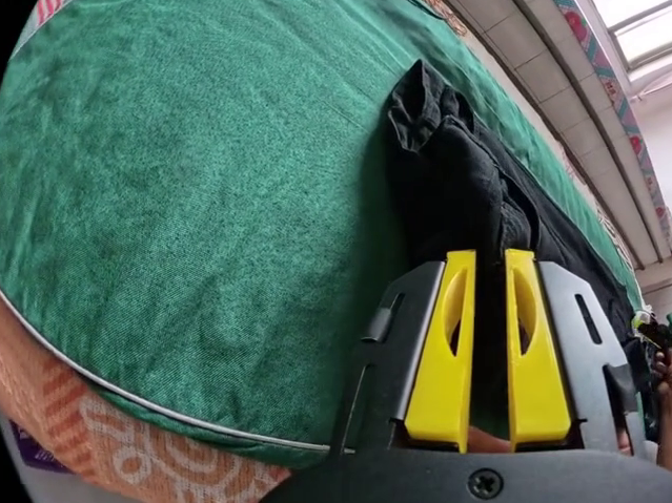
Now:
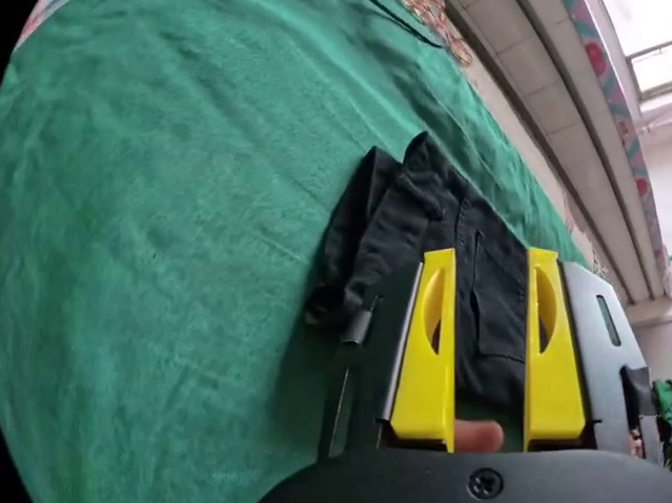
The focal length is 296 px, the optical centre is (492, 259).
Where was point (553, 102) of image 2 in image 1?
[542, 71]
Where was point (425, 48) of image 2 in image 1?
[430, 18]
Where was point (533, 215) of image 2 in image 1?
[535, 153]
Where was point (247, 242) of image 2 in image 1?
[331, 112]
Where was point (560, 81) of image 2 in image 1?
[545, 51]
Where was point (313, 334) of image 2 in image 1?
[379, 177]
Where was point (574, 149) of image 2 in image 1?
[567, 114]
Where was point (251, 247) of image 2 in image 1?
[334, 116]
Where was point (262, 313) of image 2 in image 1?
[343, 155]
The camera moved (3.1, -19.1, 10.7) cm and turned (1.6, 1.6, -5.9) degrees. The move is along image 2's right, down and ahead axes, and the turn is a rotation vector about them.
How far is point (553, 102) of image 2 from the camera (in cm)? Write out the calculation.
In image 1: (542, 71)
Lens distortion: too large to triangulate
Depth by eye ≈ 163.4 cm
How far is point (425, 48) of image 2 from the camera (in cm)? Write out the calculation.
In image 1: (430, 18)
Lens distortion: too large to triangulate
Depth by eye ≈ 57.2 cm
